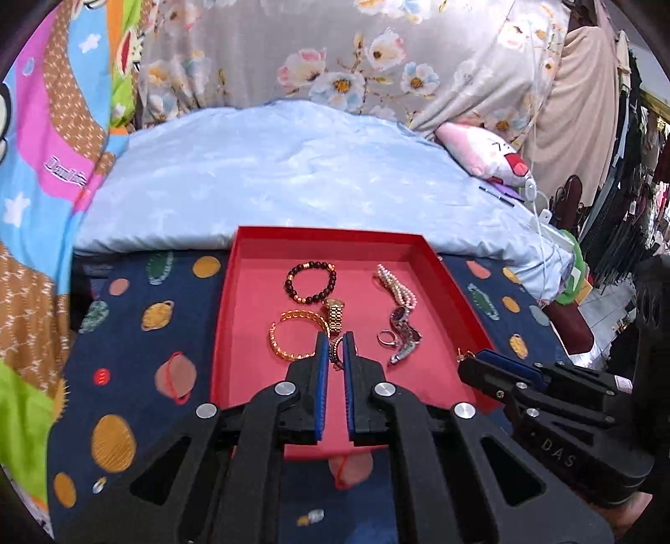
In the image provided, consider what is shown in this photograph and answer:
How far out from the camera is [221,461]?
5.5cm

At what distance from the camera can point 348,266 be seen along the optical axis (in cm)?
33.4

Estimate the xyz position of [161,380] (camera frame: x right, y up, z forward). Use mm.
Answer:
(-156, -97, 177)

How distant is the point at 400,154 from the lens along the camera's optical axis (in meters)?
0.754

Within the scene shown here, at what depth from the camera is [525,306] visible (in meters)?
0.345

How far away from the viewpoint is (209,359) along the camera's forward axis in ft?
0.679

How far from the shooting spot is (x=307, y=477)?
0.483 feet

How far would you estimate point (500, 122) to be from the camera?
88.4cm

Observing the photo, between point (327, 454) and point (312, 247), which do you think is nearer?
point (327, 454)

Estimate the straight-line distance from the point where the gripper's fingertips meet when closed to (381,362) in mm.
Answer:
128

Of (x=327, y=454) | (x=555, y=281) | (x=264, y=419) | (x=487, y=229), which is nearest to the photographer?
(x=264, y=419)

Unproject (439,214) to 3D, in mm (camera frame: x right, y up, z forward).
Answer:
(197, 108, 450)

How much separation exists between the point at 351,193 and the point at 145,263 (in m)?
0.344

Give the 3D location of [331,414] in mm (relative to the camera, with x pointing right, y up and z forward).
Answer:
(-3, -119, 191)

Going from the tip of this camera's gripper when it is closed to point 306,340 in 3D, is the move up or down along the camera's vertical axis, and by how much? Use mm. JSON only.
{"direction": "down", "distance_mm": 31}

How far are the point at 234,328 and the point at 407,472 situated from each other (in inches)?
8.74

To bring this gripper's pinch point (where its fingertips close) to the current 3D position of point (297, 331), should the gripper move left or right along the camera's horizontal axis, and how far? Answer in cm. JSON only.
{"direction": "left", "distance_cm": 3.7}

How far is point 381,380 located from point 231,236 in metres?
0.266

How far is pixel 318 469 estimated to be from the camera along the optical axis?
15.3 centimetres

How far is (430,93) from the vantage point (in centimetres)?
85.2

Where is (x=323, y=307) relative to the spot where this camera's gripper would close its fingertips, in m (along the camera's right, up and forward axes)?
(-0.012, -0.004, 0.147)

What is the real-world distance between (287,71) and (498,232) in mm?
907

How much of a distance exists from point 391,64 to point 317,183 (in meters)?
0.780

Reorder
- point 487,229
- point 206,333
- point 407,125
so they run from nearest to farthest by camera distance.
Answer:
1. point 206,333
2. point 487,229
3. point 407,125

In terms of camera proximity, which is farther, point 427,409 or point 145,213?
point 145,213

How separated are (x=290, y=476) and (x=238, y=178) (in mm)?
426

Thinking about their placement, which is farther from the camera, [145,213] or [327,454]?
[145,213]
